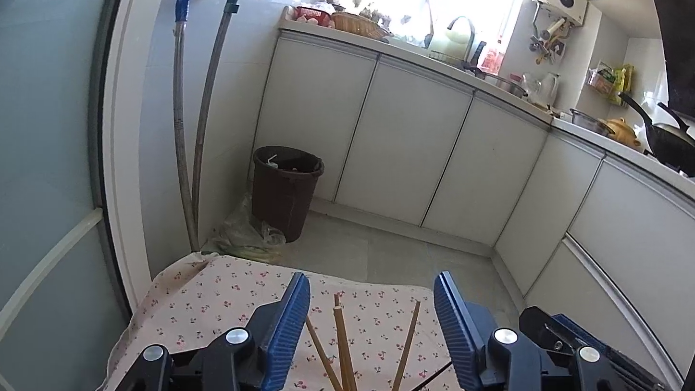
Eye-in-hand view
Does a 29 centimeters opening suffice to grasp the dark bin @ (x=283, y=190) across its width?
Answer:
yes
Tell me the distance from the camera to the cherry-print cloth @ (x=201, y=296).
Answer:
~42.6 centimeters
